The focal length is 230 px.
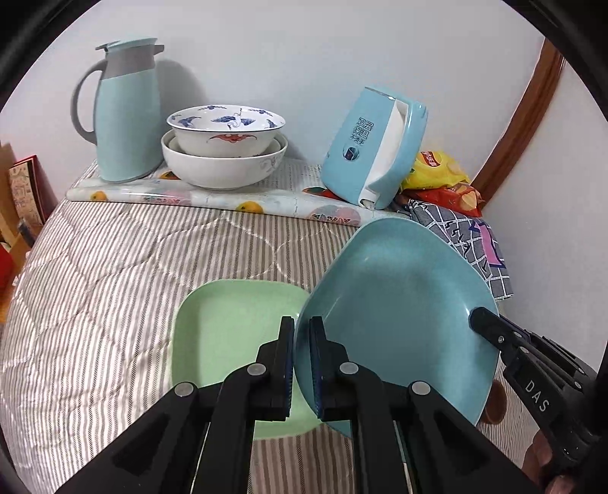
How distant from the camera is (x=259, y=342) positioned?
0.21 metres

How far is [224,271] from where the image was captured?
0.851 feet

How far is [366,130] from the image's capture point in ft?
0.99

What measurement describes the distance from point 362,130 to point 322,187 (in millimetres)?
134

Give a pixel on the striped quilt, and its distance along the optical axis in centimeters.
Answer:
[113, 273], 21.4 centimeters

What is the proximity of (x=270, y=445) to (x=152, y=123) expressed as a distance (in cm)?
45.1

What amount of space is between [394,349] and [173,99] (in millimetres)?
506

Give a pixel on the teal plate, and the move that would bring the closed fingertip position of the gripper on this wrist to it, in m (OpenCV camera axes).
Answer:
(399,304), offset (0.067, -0.008, 0.015)

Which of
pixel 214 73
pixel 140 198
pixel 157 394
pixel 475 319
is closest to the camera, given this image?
pixel 475 319

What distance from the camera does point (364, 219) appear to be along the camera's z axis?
1.138ft

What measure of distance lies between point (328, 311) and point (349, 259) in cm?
3.4

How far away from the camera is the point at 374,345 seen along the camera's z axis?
0.433ft

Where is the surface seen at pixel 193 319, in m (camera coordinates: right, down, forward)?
(-0.099, 0.051, 0.196)

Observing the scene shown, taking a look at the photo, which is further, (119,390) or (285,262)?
(285,262)

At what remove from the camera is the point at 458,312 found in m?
0.15

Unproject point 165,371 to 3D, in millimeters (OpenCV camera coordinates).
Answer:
(-128, 101, 177)

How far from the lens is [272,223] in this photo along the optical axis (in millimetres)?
324

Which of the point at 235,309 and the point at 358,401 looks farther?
the point at 235,309

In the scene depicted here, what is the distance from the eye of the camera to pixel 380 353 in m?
0.13
